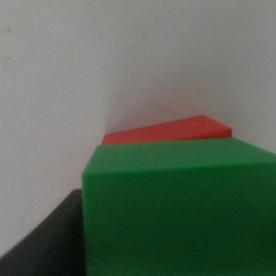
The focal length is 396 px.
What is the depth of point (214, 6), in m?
0.187
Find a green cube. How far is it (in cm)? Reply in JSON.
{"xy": [188, 215], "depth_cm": 9.4}
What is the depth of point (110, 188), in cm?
9.2
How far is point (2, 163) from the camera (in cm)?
17.5
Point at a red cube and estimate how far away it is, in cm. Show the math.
Position in the image: (170, 129)
Endpoints: (115, 132), (226, 126)
Apparent size = sqrt((226 - 115)**2 + (132 - 126)**2) = 111 px
Actual size ~ 5.2 cm
Distance = focal length * actual size / apparent size = 396 * 5.2 / 111 = 18.6 cm
